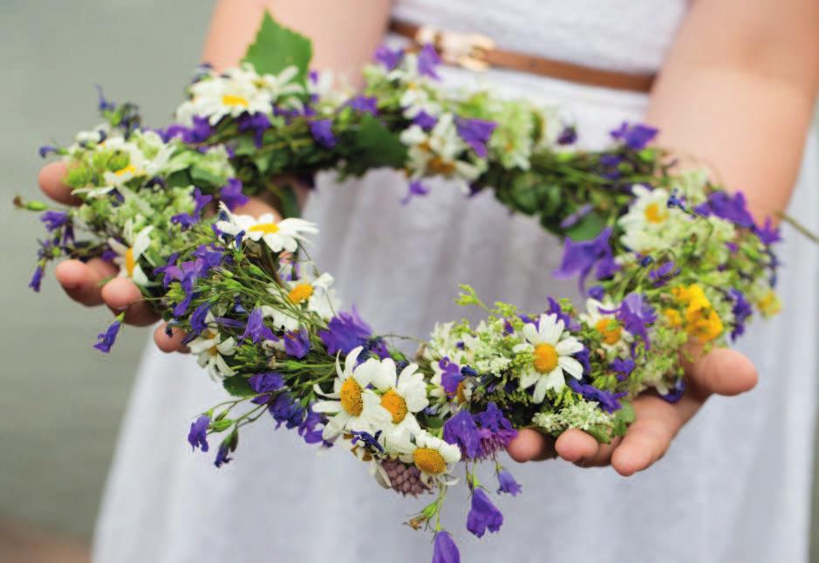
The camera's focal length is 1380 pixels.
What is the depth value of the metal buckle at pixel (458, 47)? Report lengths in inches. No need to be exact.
38 inches

